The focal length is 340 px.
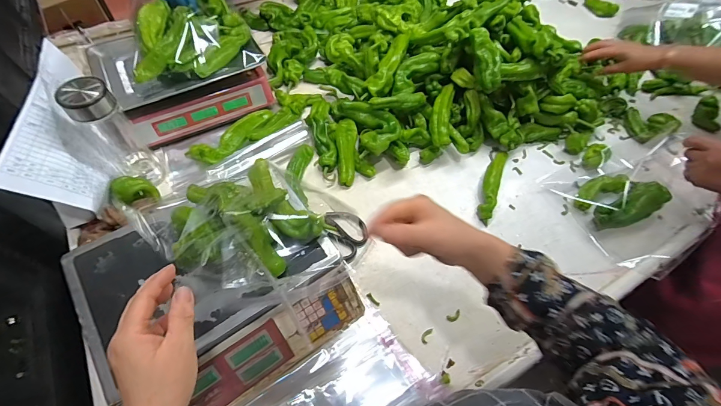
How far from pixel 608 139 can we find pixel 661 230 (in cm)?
23.1

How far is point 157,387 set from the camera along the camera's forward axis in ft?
0.874

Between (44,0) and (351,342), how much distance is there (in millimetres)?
2322

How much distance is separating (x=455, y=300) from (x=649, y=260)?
33.1cm

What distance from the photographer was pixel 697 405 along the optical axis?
23.4 centimetres

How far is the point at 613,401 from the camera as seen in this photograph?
26.4 cm

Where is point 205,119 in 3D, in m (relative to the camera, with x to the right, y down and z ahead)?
(-0.349, -0.187, 0.758)

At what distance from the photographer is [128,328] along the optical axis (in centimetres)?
27.3

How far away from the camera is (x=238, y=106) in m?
0.769

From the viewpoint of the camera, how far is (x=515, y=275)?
349 mm

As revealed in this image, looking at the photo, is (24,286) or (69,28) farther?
(69,28)

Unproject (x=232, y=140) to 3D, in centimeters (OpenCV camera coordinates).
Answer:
(-27.8, -13.6, 73.1)

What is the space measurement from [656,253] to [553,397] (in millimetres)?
459

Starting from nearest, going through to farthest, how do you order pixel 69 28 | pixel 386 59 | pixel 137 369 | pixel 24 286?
pixel 137 369
pixel 24 286
pixel 386 59
pixel 69 28

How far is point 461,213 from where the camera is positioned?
0.703 metres

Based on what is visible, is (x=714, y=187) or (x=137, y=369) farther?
(x=714, y=187)

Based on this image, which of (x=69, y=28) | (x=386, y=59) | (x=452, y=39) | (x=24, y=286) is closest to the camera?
(x=24, y=286)

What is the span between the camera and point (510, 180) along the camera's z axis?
0.717 metres

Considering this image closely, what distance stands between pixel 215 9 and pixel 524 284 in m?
0.769

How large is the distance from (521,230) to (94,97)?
77.8cm

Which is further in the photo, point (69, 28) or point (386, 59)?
point (69, 28)

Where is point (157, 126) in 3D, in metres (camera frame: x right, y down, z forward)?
(-0.434, -0.163, 0.716)

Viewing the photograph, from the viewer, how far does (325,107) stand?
78.7 centimetres
